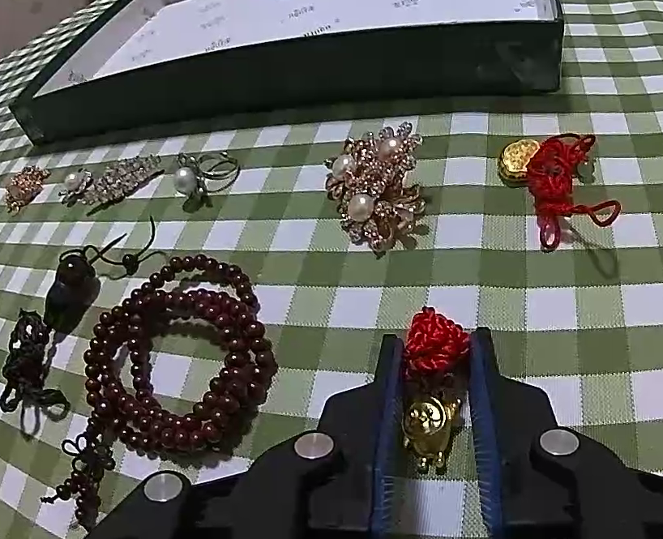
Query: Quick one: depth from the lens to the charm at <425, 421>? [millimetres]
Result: Roughly 113 mm.
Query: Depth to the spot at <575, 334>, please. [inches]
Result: Roughly 4.8 in.
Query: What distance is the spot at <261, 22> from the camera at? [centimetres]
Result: Roughly 30.6 cm.
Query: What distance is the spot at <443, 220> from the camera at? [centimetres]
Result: Roughly 16.0 cm.
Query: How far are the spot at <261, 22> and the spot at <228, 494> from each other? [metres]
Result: Roughly 0.309 m.
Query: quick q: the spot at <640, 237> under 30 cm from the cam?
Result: Yes.
